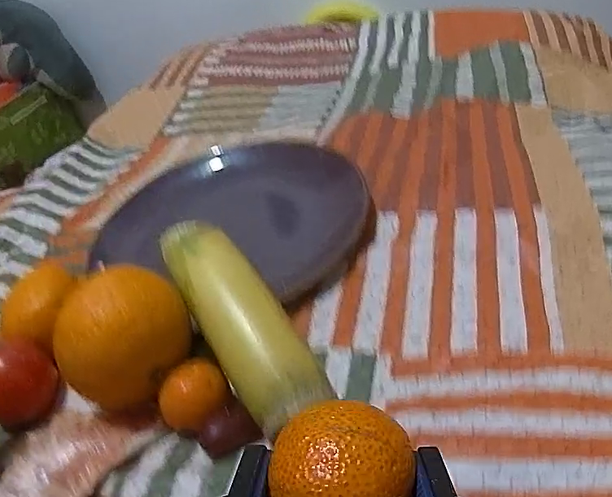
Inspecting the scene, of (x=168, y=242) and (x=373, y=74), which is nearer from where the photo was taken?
(x=168, y=242)

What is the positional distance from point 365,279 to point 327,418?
17.5cm

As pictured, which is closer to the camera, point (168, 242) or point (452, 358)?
point (452, 358)

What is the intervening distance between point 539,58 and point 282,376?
1.452ft

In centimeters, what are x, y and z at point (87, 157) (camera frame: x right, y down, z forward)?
(-24.8, -11.2, 53.4)

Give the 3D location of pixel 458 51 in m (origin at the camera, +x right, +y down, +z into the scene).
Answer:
(0.166, -0.229, 0.523)

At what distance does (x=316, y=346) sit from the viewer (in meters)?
0.24

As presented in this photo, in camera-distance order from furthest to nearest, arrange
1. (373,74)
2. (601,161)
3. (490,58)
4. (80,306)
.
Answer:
(373,74), (490,58), (601,161), (80,306)

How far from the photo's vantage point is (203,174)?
0.39 metres

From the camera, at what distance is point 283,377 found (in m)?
0.20

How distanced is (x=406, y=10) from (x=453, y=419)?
132.7cm

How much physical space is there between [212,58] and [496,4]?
3.023 feet

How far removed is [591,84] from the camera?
1.437 feet

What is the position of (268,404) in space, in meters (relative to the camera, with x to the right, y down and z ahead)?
(-0.015, 0.062, 0.193)

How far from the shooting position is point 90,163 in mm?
530

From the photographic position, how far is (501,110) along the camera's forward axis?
41.6cm

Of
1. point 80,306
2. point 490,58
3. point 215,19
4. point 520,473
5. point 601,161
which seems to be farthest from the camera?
point 215,19

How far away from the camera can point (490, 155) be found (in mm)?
353

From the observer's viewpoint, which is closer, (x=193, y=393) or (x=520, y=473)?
(x=520, y=473)

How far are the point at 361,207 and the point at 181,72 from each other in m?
0.46

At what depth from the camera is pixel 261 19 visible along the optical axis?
1.40m

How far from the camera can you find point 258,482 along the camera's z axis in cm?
9.7

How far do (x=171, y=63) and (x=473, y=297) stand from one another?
601 millimetres
